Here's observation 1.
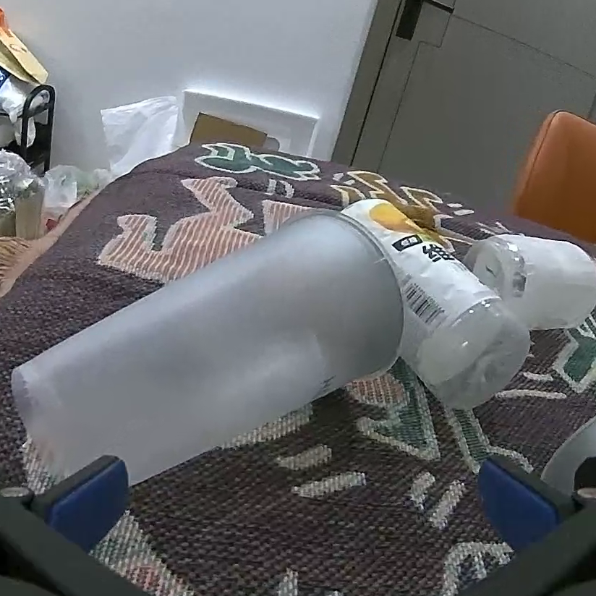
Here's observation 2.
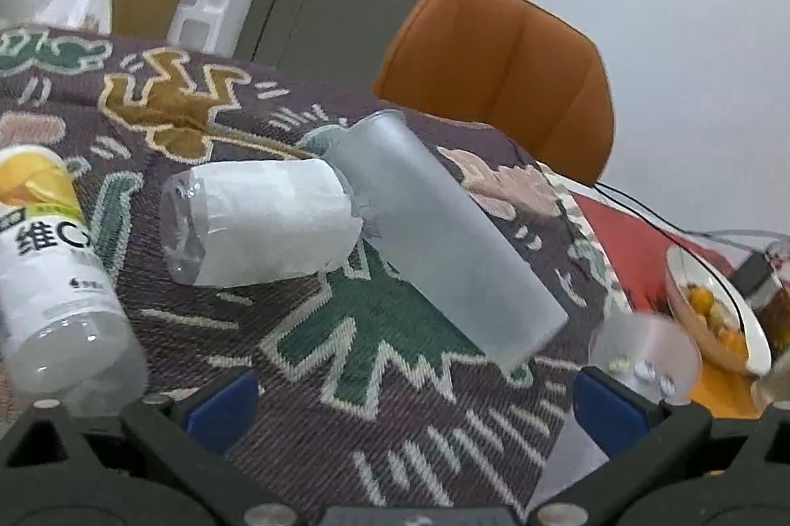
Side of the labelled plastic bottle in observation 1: right.
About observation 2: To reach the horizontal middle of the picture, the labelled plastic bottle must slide right.
